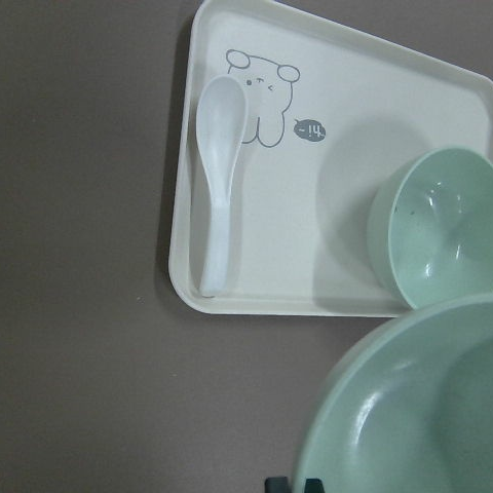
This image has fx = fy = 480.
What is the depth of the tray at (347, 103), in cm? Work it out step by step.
Actual size ≈ 22.3 cm
Opposite edges: (323, 315), (352, 29)
Apparent size = √((352 − 323)² + (315 − 29)²) = 287 px
Depth = focal length × actual size / apparent size = 480 × 22.3 / 287 = 37.3 cm
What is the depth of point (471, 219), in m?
0.408
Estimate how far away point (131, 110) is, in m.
0.309
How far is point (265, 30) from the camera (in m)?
0.346
